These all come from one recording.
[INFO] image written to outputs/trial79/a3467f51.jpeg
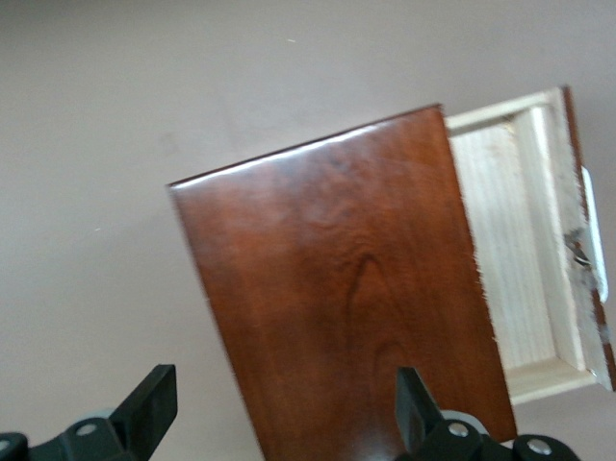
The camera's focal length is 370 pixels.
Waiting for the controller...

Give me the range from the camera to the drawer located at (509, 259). 442 millimeters.
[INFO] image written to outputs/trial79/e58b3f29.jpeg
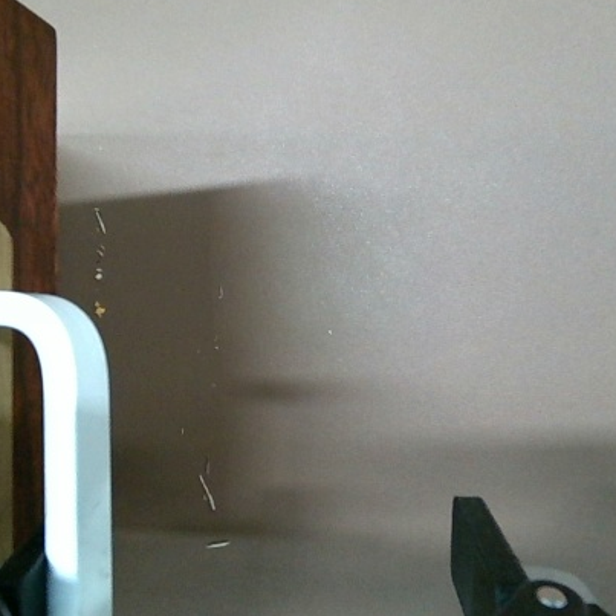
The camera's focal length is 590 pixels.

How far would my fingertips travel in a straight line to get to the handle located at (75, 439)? 68 millimeters.
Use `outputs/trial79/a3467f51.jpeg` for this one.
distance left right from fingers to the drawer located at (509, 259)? Right 246 millimeters.
